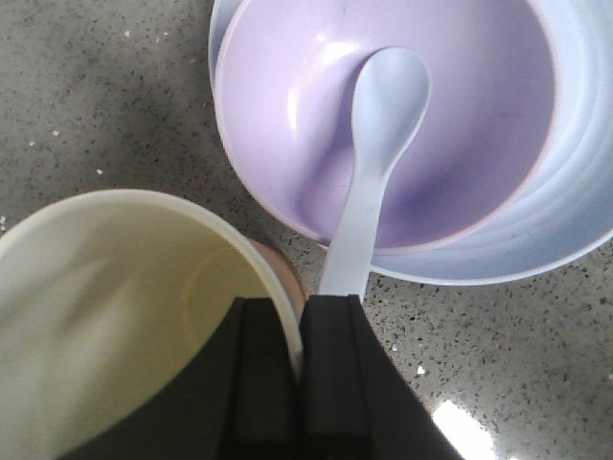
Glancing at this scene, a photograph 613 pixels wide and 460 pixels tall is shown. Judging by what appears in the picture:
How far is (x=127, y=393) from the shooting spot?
0.160 metres

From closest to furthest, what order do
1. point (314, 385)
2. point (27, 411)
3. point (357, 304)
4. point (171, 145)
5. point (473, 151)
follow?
point (314, 385) → point (357, 304) → point (27, 411) → point (473, 151) → point (171, 145)

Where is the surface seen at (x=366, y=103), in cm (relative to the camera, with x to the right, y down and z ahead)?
(3.6, -5.4, 23.8)

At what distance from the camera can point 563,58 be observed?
0.799 feet

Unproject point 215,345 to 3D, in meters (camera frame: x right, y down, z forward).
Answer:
(-0.016, 0.026, 0.094)

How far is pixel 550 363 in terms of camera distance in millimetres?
240

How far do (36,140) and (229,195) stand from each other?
11.5cm

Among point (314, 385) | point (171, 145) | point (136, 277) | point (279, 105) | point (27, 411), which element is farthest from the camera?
point (171, 145)

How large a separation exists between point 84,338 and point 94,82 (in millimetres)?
168

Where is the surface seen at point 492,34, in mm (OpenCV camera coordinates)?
(85, -76, 205)

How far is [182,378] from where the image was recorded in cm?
8.4

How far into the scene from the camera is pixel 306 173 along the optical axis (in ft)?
0.779

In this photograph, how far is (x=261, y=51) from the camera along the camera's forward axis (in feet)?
0.705

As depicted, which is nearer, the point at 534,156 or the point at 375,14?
the point at 534,156

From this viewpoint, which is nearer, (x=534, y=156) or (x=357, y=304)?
(x=357, y=304)

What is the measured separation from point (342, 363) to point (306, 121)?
0.169m

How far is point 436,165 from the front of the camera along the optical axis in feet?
0.732

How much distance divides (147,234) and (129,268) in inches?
1.06

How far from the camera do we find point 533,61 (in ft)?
0.618

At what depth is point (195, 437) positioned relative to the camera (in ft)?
0.213

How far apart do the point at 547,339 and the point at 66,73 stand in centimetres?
29.8

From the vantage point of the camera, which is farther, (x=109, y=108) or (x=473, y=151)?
(x=109, y=108)

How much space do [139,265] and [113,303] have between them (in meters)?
0.016
